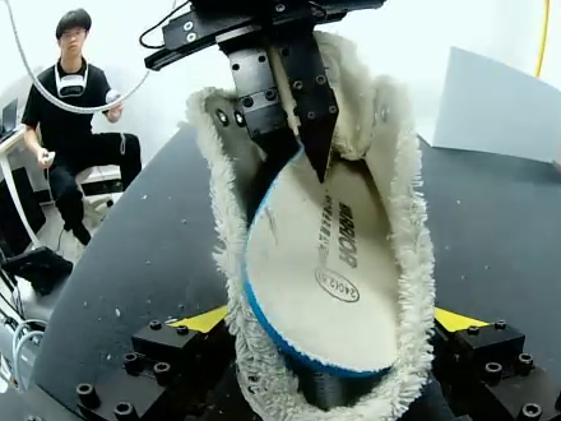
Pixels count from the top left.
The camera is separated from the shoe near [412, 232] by 0.086 m.
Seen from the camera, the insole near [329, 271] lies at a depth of 0.093 m.
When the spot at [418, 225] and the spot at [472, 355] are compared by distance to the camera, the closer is the spot at [472, 355].
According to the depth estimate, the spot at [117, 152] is 1.094 m from the camera.
